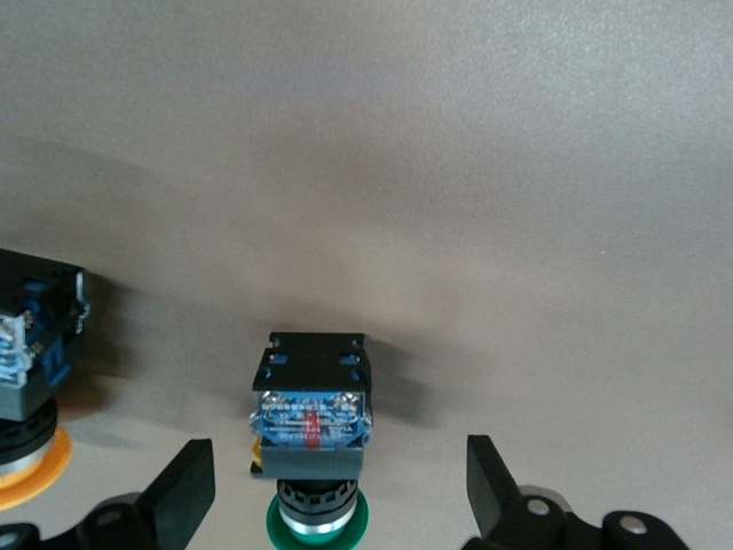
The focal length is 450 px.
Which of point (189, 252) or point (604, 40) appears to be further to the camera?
point (189, 252)

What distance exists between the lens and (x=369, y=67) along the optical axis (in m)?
0.110

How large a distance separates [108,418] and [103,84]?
12.2 cm

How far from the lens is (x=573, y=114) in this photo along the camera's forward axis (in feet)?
0.382

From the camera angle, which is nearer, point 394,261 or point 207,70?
point 207,70

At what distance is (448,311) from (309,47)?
8.8 centimetres

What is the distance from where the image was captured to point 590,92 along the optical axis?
114mm

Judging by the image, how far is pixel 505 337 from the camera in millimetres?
152

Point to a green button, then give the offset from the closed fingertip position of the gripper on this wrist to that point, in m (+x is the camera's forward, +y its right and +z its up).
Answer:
(310, 440), offset (-0.028, -0.008, 0.013)

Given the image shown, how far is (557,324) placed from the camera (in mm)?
150

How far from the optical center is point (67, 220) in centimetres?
12.9

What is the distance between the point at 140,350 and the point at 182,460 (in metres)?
0.042

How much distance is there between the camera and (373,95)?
114 mm

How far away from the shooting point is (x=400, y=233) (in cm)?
13.3

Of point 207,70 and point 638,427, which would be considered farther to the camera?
point 638,427

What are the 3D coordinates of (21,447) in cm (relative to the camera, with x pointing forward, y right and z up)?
(13.9, -11.0, -5.3)

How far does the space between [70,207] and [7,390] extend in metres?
0.054

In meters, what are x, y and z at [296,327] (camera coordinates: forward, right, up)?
(0.150, -0.025, -0.016)
